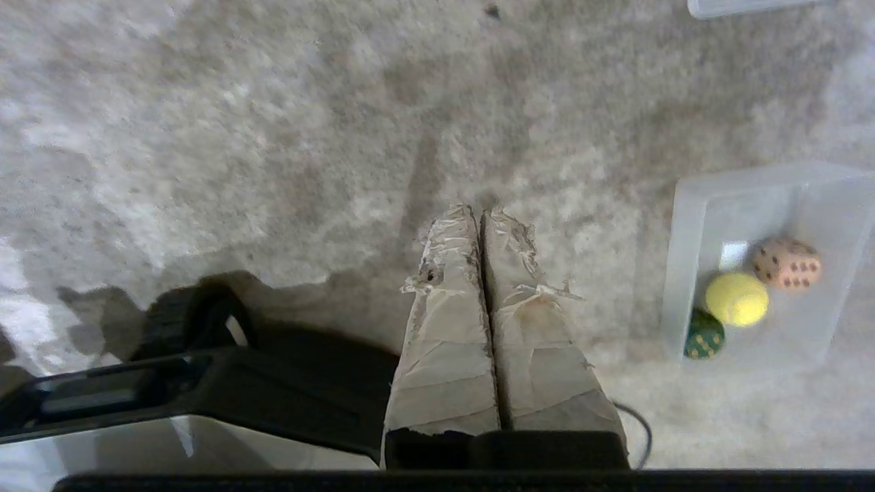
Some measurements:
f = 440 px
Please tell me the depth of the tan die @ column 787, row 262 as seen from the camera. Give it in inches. 20.3 inches
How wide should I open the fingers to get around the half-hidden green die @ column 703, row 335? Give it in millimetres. 48 millimetres
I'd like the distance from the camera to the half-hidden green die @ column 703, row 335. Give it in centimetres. 56.3 centimetres
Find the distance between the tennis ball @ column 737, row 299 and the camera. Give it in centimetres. 53.6 centimetres
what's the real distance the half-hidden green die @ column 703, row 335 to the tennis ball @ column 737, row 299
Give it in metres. 0.061 metres
